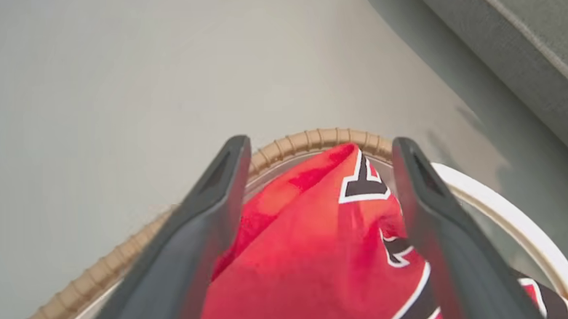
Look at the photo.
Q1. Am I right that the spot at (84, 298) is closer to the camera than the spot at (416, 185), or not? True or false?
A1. false

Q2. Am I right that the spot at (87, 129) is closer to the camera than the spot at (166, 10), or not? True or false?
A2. true

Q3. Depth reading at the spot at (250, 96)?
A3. 35.2 cm

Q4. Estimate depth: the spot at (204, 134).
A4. 33.4 cm

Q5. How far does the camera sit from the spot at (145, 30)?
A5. 36.0 cm

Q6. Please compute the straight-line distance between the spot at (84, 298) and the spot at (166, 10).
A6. 31.0 cm

